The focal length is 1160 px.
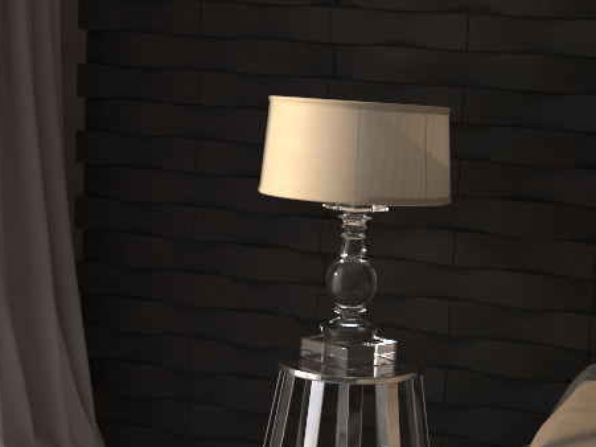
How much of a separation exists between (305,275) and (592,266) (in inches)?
33.6

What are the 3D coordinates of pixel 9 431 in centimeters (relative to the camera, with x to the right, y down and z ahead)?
(-79, 58, 335)

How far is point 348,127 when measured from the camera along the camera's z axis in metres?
2.60

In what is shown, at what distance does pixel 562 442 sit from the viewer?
232cm

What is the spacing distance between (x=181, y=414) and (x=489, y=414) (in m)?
0.96

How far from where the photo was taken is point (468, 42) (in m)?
3.17

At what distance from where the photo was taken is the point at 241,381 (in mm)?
3514

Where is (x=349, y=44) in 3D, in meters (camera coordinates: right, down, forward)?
(0.15, -0.51, 3.34)

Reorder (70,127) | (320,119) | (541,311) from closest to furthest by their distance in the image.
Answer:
(320,119) → (541,311) → (70,127)

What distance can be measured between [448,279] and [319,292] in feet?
1.26

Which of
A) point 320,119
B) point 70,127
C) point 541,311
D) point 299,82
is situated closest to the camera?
point 320,119

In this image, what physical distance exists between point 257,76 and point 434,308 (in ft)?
2.79

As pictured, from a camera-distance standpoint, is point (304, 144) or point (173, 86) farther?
point (173, 86)

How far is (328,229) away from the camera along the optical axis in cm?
337

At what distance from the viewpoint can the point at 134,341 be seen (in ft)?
12.1

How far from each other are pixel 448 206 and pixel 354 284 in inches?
23.2

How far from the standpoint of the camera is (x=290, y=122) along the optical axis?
2.67 metres

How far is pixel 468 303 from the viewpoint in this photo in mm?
3236

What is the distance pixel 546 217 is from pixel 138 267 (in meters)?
1.28

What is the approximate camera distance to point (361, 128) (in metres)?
2.60

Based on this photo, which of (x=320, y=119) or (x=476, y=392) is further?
(x=476, y=392)

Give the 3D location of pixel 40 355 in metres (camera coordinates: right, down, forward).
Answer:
(-0.72, 0.38, 3.43)
